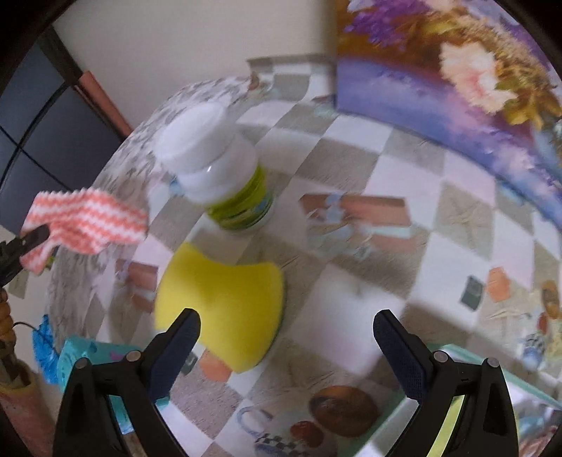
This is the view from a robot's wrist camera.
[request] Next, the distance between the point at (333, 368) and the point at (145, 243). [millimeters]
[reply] Around 232 millimeters.
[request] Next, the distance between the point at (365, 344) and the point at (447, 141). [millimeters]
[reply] Around 221 millimeters.
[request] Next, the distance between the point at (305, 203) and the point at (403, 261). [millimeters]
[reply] Around 95 millimeters.
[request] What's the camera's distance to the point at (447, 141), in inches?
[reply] Around 6.5 inches.
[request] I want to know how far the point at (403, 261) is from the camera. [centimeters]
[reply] Around 14.5 centimeters.
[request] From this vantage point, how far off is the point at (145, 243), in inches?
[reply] Around 8.5 inches.
